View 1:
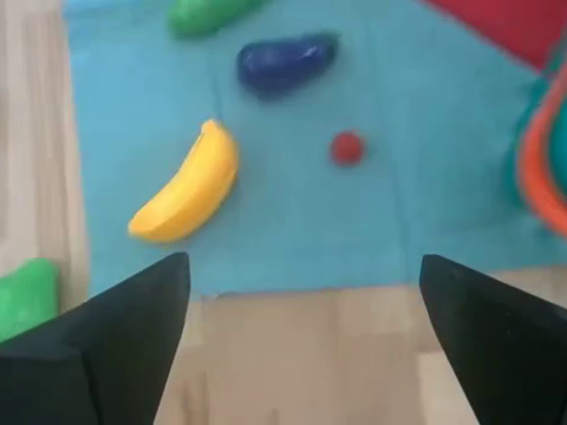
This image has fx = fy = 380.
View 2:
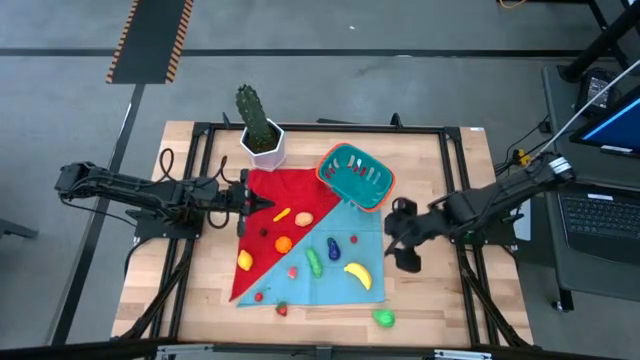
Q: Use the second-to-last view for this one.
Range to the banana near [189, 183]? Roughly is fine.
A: 0.24 meters
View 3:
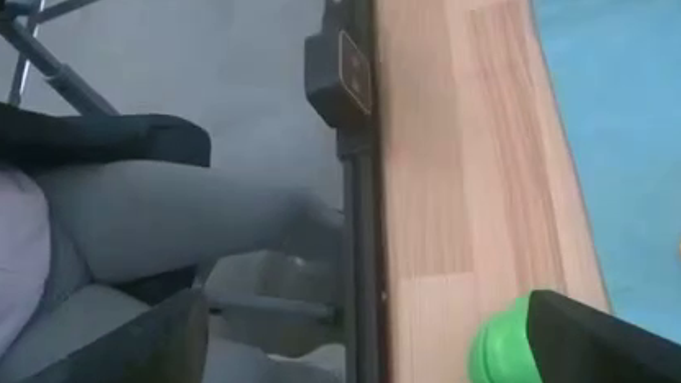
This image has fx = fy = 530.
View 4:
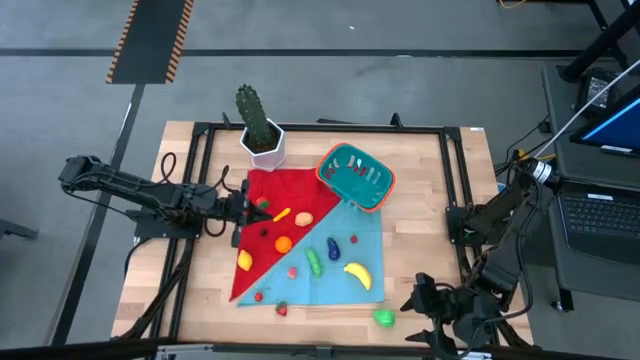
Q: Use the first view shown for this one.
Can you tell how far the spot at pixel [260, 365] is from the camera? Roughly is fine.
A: 0.25 meters
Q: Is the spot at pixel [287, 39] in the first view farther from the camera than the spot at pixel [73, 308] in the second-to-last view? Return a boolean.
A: false
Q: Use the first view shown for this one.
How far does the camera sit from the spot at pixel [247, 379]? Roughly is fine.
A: 0.25 meters
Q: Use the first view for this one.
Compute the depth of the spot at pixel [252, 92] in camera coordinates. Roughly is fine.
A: 0.28 meters
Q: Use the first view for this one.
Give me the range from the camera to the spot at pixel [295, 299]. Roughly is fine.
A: 0.26 meters
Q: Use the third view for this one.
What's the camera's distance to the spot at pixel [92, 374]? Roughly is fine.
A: 0.06 meters
